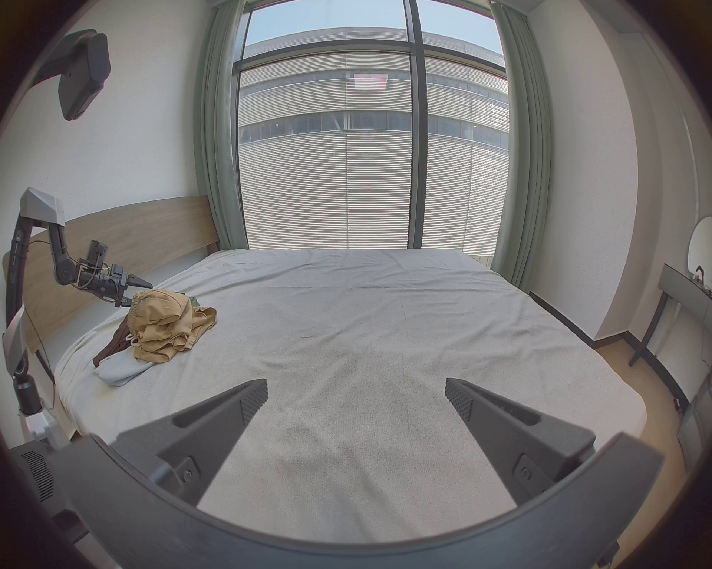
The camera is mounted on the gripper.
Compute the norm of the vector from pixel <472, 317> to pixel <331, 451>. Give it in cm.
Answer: about 55.3cm
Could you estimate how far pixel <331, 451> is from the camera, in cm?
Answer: about 24.3cm
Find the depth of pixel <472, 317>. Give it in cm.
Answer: about 56.5cm
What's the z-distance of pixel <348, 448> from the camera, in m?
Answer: about 0.246m
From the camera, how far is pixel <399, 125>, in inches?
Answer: about 46.0in
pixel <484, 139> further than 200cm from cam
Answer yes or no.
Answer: no
